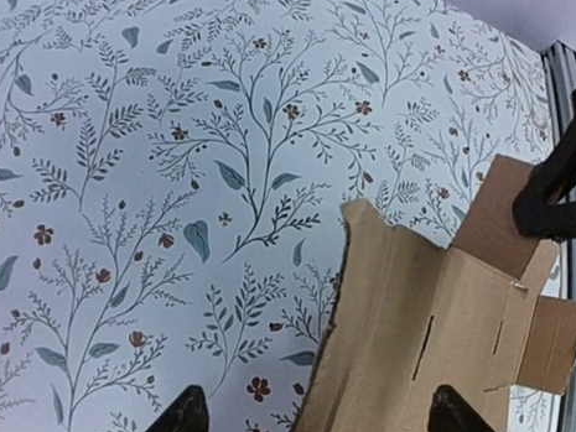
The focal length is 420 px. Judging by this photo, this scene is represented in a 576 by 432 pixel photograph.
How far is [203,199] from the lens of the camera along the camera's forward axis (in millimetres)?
335

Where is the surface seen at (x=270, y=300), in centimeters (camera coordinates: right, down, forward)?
(-1.3, 6.4, 31.5)

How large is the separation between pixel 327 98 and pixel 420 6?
0.790 feet

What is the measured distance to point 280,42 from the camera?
1.373 ft

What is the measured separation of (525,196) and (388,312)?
0.232 feet

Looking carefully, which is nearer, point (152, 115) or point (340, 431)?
point (340, 431)

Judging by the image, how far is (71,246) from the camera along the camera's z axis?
29.6cm

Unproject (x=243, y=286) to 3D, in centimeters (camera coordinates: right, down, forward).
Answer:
(-3.4, 5.3, 31.5)

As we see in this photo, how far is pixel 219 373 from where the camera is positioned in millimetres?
287

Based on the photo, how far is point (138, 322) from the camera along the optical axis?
0.945 feet

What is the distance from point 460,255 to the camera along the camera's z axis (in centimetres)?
17.4

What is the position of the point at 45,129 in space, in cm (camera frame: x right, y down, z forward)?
(-21.5, -7.3, 32.6)

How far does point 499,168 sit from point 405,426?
12.0 centimetres

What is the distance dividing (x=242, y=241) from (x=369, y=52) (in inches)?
10.40

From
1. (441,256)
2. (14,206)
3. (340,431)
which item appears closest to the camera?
(340,431)

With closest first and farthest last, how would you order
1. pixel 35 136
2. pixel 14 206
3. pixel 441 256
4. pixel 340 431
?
pixel 340 431
pixel 441 256
pixel 14 206
pixel 35 136

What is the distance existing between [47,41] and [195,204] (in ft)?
0.796

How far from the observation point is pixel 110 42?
375 mm

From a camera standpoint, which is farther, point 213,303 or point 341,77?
point 341,77

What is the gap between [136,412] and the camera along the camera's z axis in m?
0.263

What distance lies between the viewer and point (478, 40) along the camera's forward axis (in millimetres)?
504

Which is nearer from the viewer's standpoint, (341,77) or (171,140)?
(171,140)

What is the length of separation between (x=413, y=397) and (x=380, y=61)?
0.375m
